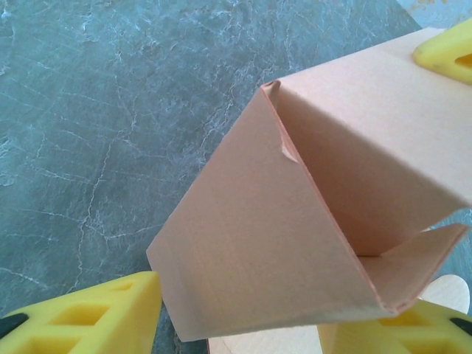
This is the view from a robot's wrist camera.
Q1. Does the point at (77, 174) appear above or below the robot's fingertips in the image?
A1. The point at (77, 174) appears above the robot's fingertips in the image.

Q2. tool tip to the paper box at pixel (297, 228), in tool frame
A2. I can touch the paper box with my fingertips by moving 0.012 meters to the right, 0.037 meters up and 0.021 meters back.

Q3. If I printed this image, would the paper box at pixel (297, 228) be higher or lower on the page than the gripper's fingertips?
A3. In the image, the paper box at pixel (297, 228) appears higher than the gripper's fingertips.

